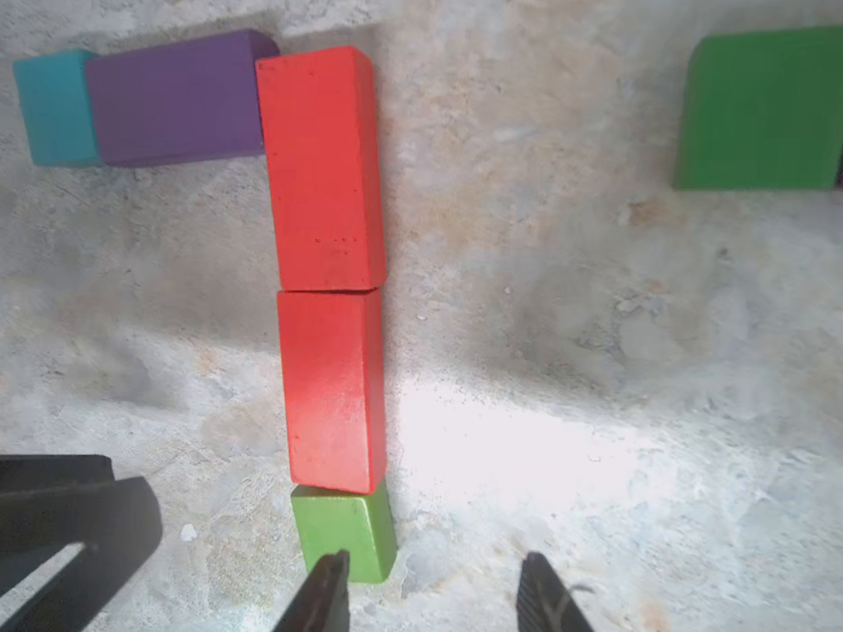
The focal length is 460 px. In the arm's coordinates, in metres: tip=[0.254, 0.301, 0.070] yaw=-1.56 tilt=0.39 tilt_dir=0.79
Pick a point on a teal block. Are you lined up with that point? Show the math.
Teal block: at (52, 107)
Spot straight below the gripper: (485, 439)
Offset right in the picture ≈ -0.140 m
Offset up in the picture ≈ 0.098 m
Picture right, in the arm's axes = (cos(yaw), sin(yaw)) = (cos(-1.56), sin(-1.56)) = (0.011, -1.000)
Picture up, in the arm's axes = (-sin(yaw), cos(yaw)) = (1.000, 0.011)
Move = offset right * picture right + offset up * picture up = -0.140 * (0.011, -1.000) + 0.098 * (1.000, 0.011) = (0.096, 0.141) m
Goal = tip + move = (0.254, 0.301) + (0.096, 0.141) = (0.350, 0.442) m
Distance to move = sqrt(0.096^2 + 0.141^2) = 0.171 m
Lined up (within 0.02 m)? 0.171 >= 0.02, so no
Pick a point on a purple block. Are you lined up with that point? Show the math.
Purple block: at (177, 96)
Spot straight below the gripper: (485, 439)
Offset right in the picture ≈ -0.090 m
Offset up in the picture ≈ 0.098 m
Picture right, in the arm's axes = (cos(yaw), sin(yaw)) = (cos(-1.56), sin(-1.56)) = (0.011, -1.000)
Picture up, in the arm's axes = (-sin(yaw), cos(yaw)) = (1.000, 0.011)
Move = offset right * picture right + offset up * picture up = -0.090 * (0.011, -1.000) + 0.098 * (1.000, 0.011) = (0.097, 0.091) m
Goal = tip + move = (0.254, 0.301) + (0.097, 0.091) = (0.351, 0.392) m
Distance to move = sqrt(0.097^2 + 0.091^2) = 0.133 m
Lined up (within 0.02 m)? 0.133 >= 0.02, so no
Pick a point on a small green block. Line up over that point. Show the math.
Small green block: at (343, 537)
Spot straight below the gripper: (485, 439)
Offset right in the picture ≈ -0.043 m
Offset up in the picture ≈ -0.033 m
Picture right, in the arm's axes = (cos(yaw), sin(yaw)) = (cos(-1.56), sin(-1.56)) = (0.011, -1.000)
Picture up, in the arm's axes = (-sin(yaw), cos(yaw)) = (1.000, 0.011)
Move = offset right * picture right + offset up * picture up = -0.043 * (0.011, -1.000) + (-0.033) * (1.000, 0.011) = (-0.033, 0.043) m
Goal = tip + move = (0.254, 0.301) + (-0.033, 0.043) = (0.221, 0.344) m
Distance to move = sqrt((-0.033)^2 + 0.043^2) = 0.054 m
Lined up to begin with (within 0.02 m)? 0.054 >= 0.02, so no
